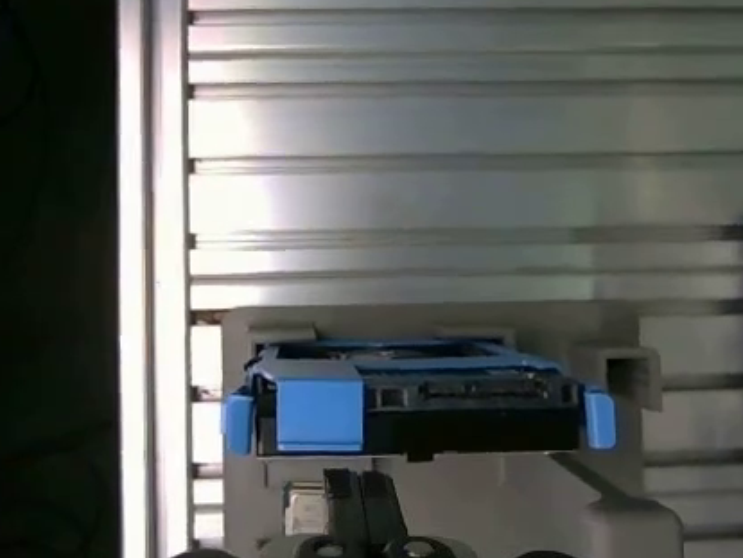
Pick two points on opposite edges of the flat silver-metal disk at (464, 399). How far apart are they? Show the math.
Real size ≈ 11.1 cm
Edge pixels: (224, 402), (599, 398)
Apparent size = √((599 − 224)² + (402 − 398)²) = 375 px
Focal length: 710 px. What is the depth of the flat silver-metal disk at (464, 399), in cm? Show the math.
Distance from the camera = focal length × real size ÷ apparent size = 710 × 11.1 ÷ 375 = 21.0 cm
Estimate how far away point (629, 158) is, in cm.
38.0
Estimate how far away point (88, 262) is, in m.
1.189
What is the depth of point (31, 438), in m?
1.174
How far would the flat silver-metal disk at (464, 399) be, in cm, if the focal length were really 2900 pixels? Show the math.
Distance from the camera = focal length × real size ÷ apparent size = 2900 × 11.1 ÷ 375 = 85.8 cm
